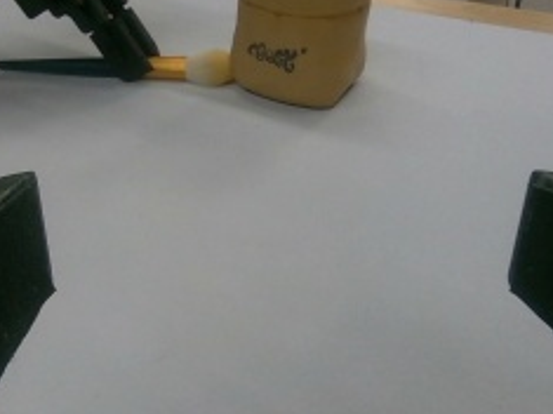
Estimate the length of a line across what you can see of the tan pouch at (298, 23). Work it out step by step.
True size ~ 7.4 cm
Edges: (239, 18), (365, 30)
Apparent size = sqrt((365 - 239)**2 + (30 - 18)**2) = 127 px
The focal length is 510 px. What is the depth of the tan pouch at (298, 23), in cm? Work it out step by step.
Distance = focal length * true size / apparent size = 510 * 7.4 / 127 = 29.7 cm
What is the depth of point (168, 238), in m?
0.235
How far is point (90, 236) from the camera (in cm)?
24.0
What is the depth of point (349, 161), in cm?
27.4
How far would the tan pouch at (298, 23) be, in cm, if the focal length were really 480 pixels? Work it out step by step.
Distance = focal length * true size / apparent size = 480 * 7.4 / 127 = 28.0 cm
